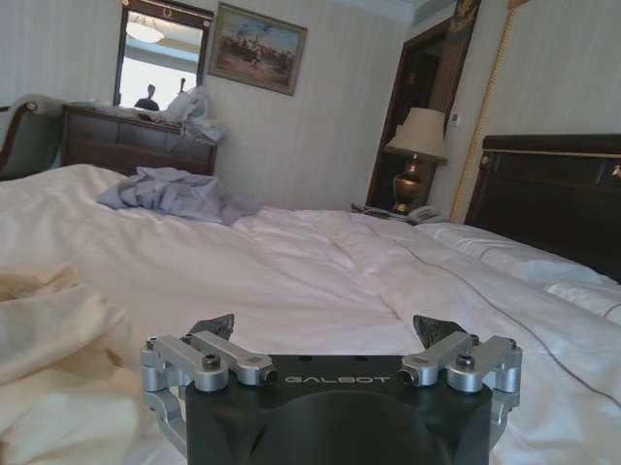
Question: What's farther from the viewpoint: point (39, 275) or point (558, 136)?
Answer: Point (558, 136).

Question: please estimate depth for point (178, 167)
Roughly is fine.
Answer: Around 307 centimeters.

Question: How far into the scene is point (490, 148), counting from the camera? Roughly is fine.
Answer: Around 211 centimeters.

Question: What's the difference between how far point (441, 72) is and how far point (523, 334) is from the camera? Roughly is fine.
Answer: Around 222 centimeters.

Question: Estimate the real-world distance between point (558, 136) and point (178, 167). Roughly is fine.
Answer: Around 257 centimeters.

Question: I'd like the distance from the camera to point (99, 410). Roughly is fine.
Answer: Around 31 centimeters.

